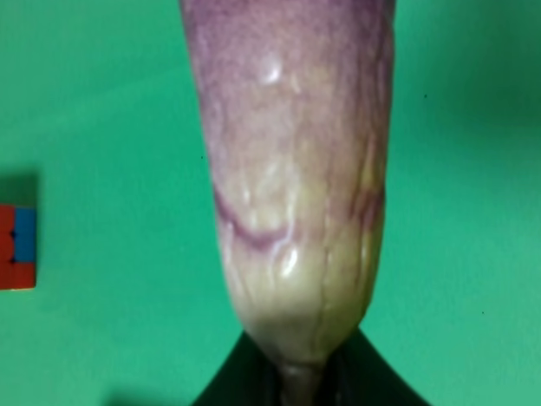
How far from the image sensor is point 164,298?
0.32 m

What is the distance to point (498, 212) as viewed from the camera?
263mm

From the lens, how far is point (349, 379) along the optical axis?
0.08 meters

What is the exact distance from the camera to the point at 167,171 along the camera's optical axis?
32.2 cm

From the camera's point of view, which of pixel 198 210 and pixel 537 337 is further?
pixel 198 210

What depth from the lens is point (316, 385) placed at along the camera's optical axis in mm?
87

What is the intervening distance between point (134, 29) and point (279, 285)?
0.974ft

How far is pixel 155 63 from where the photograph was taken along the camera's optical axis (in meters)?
0.33

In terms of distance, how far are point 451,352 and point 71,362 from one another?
0.747 ft

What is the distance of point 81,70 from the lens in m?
0.35

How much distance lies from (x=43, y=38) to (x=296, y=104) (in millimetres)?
336

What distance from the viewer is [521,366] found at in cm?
25.6

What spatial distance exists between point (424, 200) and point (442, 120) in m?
0.04

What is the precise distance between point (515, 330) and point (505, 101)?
113mm

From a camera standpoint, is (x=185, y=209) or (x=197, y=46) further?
(x=185, y=209)

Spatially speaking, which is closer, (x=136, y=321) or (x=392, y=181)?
(x=392, y=181)

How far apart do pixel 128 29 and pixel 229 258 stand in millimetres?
290

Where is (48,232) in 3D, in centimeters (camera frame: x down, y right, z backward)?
(2.0, -14.5, -34.7)

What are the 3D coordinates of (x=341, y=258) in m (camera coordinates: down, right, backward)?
(0.008, 0.011, -0.081)

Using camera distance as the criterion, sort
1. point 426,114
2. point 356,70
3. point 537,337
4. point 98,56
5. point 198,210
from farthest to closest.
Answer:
point 98,56, point 198,210, point 426,114, point 537,337, point 356,70

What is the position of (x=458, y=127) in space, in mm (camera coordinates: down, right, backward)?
(-39, 96, -271)

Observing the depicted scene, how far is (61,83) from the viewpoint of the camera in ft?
1.15

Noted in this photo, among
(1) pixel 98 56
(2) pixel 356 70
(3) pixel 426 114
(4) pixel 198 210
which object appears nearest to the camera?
(2) pixel 356 70
